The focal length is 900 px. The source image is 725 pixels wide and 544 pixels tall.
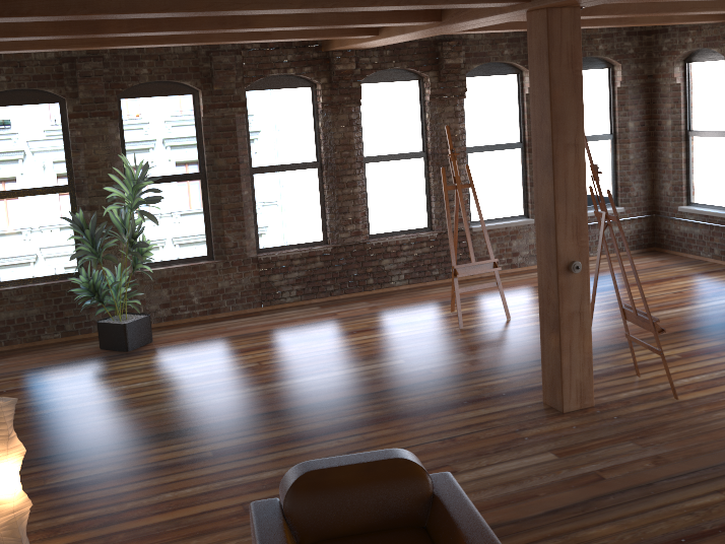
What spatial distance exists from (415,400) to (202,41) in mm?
3899

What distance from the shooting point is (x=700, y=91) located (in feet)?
39.3

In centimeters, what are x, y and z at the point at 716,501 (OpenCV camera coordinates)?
(211, 137, 544)

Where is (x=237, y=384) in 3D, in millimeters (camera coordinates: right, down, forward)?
(-1143, 1018, 8313)

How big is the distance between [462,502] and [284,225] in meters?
7.12

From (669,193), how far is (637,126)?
3.46 ft

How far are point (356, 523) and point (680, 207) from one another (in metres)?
9.35

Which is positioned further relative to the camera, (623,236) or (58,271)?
(58,271)

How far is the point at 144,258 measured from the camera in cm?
978

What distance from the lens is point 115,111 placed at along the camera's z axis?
1005 centimetres

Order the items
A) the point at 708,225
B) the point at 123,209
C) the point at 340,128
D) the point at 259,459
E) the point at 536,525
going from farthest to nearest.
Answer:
the point at 708,225 > the point at 340,128 > the point at 123,209 > the point at 259,459 > the point at 536,525

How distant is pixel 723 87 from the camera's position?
38.0ft

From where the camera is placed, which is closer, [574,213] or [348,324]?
[574,213]

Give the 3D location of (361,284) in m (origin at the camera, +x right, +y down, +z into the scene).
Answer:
(-0.01, 0.16, 11.50)

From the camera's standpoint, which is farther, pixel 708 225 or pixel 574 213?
pixel 708 225

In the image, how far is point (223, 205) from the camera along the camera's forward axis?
35.1 ft

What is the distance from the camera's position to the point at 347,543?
442cm

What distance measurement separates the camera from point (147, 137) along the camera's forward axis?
34.2 feet

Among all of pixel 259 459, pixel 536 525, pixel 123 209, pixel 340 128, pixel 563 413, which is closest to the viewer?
pixel 536 525

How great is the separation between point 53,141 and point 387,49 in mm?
4125

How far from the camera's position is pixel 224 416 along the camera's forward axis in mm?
7496

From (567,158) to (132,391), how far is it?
4.43 meters

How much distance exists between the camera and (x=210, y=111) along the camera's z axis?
412 inches
